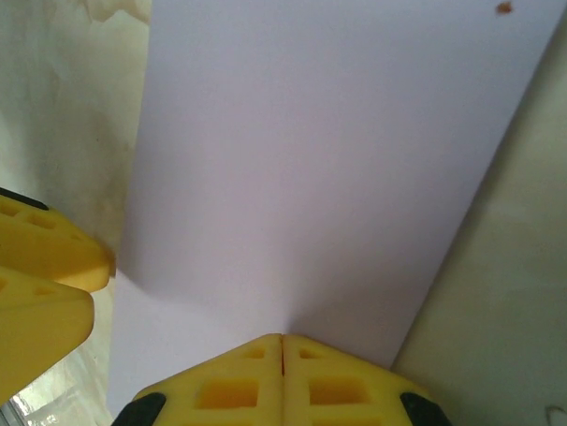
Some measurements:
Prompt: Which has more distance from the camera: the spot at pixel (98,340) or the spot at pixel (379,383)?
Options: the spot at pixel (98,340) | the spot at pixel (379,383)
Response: the spot at pixel (98,340)

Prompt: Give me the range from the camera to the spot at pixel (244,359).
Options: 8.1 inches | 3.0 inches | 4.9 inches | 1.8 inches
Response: 3.0 inches

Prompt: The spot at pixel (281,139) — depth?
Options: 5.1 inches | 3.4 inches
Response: 3.4 inches

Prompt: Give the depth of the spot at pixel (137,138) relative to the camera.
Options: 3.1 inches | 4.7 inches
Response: 4.7 inches

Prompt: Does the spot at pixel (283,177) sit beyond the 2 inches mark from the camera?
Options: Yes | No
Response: Yes

